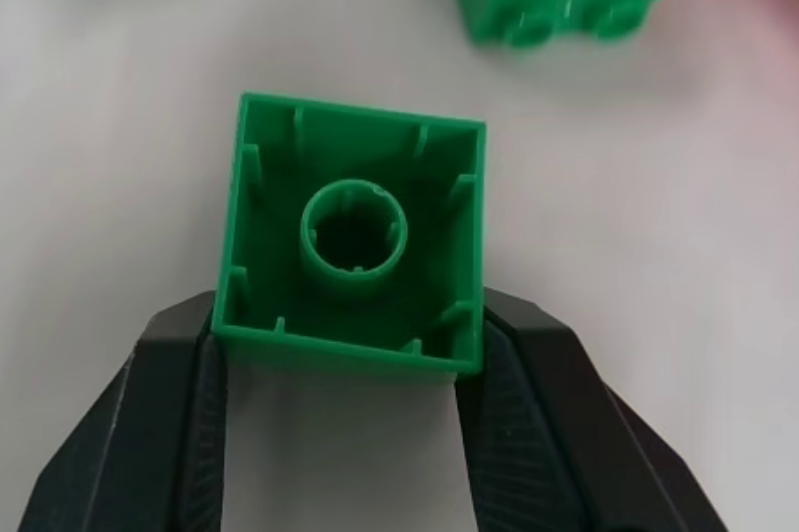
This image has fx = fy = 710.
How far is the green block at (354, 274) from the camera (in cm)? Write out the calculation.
Real size ≈ 3.1 cm
Opposite edges: (343, 367), (376, 111)
Size in the image = √((376 − 343)² + (367 − 111)²) = 258 px
Distance = focal length × real size / size in the image = 710 × 3.1 / 258 = 8.5 cm
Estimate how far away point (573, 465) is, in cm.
6.2
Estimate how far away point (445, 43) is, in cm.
11.9
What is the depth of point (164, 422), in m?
0.067
